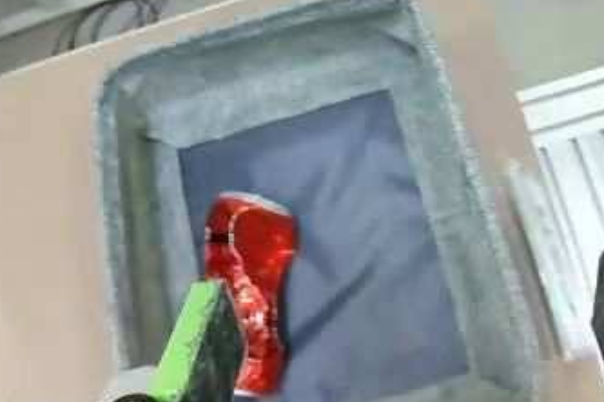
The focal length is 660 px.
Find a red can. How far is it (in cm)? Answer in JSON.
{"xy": [251, 268], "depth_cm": 39.7}
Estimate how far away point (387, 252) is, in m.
0.418
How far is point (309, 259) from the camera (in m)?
0.429
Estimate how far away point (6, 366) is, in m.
0.453
